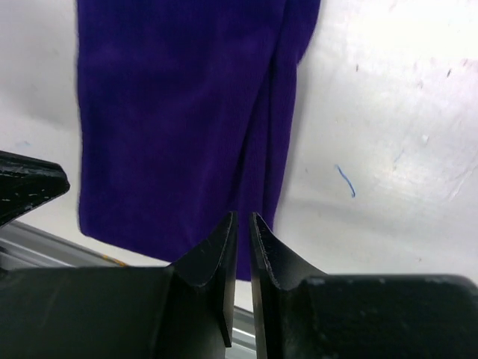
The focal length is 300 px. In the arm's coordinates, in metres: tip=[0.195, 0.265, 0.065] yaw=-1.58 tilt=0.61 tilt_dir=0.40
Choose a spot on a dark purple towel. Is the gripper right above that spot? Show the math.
Dark purple towel: at (187, 81)
Spot straight below the gripper: (261, 190)
Offset right in the picture ≈ -0.049 m
Offset up in the picture ≈ 0.067 m
Picture right, in the arm's axes = (cos(yaw), sin(yaw)) = (cos(-1.58), sin(-1.58)) = (-0.009, -1.000)
Picture up, in the arm's axes = (-sin(yaw), cos(yaw)) = (1.000, -0.009)
Move = offset right × picture right + offset up × picture up = -0.049 × (-0.009, -1.000) + 0.067 × (1.000, -0.009) = (0.067, 0.048) m
New position = tip + move = (0.195, 0.265) + (0.067, 0.048) = (0.262, 0.313) m
Distance to move = √(0.067² + 0.048²) = 0.082 m
Lined up (within 0.02 m)? 0.082 ≥ 0.02, so no
